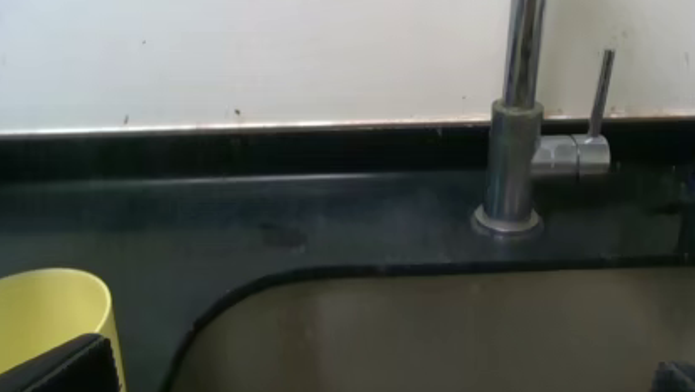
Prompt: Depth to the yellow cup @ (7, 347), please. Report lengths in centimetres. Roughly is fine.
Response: 26 centimetres.

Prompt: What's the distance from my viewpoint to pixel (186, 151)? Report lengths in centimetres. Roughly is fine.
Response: 49 centimetres.

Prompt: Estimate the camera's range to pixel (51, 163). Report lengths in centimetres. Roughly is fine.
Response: 50 centimetres.

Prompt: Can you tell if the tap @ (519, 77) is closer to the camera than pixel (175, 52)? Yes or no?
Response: Yes.

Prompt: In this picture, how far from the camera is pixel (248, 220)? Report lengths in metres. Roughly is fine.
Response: 0.44 metres.

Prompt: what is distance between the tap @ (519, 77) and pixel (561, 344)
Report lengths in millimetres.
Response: 197 millimetres.

